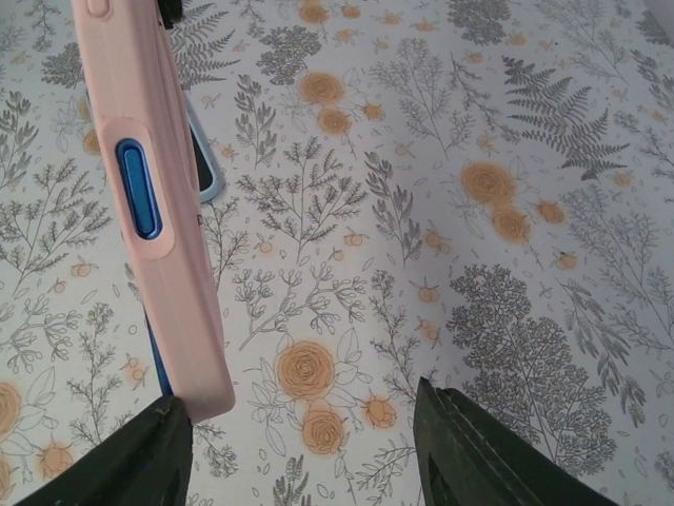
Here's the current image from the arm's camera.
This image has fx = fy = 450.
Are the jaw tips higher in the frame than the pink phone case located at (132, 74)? no
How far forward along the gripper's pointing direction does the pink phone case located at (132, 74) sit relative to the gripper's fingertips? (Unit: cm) 1.9 cm
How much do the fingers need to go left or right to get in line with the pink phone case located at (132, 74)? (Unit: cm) left by 3.5 cm
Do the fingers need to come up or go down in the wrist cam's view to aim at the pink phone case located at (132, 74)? up
